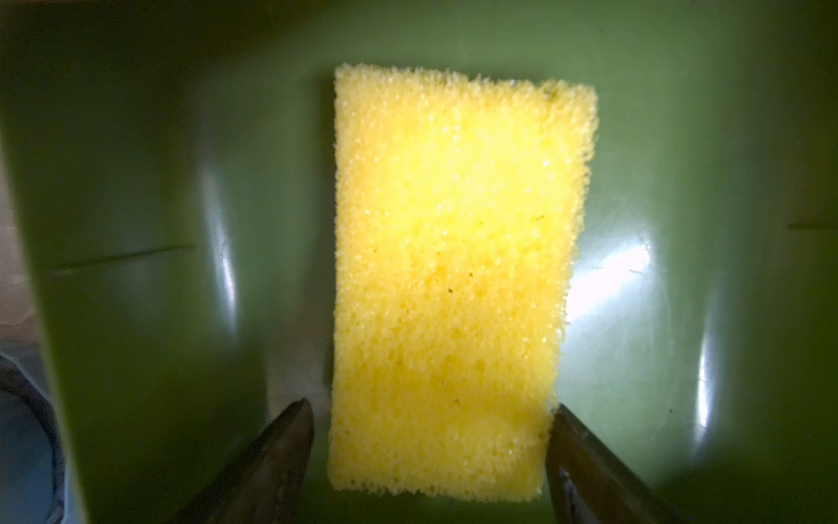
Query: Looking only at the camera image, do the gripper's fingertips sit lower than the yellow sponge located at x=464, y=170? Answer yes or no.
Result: yes
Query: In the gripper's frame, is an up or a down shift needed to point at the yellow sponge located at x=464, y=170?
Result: up
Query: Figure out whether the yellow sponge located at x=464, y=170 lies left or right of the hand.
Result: right
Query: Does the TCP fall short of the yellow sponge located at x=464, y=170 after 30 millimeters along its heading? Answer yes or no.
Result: no
